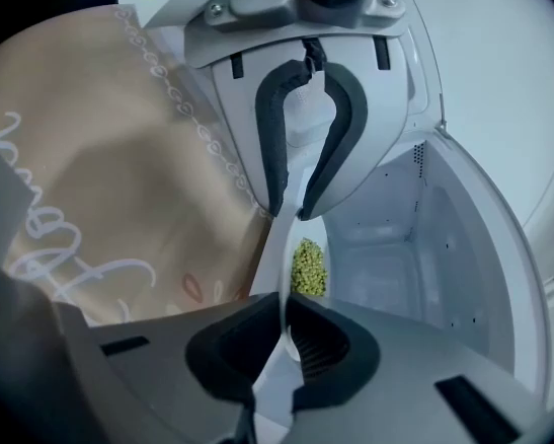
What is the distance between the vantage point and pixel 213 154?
0.14 meters

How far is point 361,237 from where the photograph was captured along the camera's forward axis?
0.33m

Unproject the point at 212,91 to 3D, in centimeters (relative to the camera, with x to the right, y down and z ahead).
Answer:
(-8.0, -15.4, 14.3)

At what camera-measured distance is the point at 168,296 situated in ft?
0.30

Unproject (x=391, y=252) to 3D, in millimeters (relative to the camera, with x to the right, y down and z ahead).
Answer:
(265, 73, 299)

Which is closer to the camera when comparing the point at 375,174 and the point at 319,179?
the point at 319,179

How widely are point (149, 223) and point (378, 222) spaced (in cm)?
36.0

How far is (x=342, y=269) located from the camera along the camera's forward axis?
34.1cm

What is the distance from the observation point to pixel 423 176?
0.17 meters

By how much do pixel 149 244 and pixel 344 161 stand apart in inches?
5.20

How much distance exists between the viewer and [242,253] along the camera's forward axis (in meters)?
0.16

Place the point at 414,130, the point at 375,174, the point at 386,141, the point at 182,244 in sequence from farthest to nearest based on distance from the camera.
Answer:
the point at 375,174, the point at 414,130, the point at 182,244, the point at 386,141

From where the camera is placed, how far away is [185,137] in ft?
0.39

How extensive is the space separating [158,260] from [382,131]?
0.507 ft

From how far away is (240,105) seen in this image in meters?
0.06

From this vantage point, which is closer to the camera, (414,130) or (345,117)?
(345,117)

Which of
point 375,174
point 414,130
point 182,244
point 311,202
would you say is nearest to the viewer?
point 311,202

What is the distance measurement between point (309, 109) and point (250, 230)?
0.18 meters

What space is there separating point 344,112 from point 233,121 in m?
0.06

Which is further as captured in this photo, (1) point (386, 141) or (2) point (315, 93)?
(2) point (315, 93)

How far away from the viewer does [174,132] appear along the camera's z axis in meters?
0.11

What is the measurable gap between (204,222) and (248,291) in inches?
3.24

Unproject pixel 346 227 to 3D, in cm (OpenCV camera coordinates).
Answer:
(15.6, 1.3, 32.2)
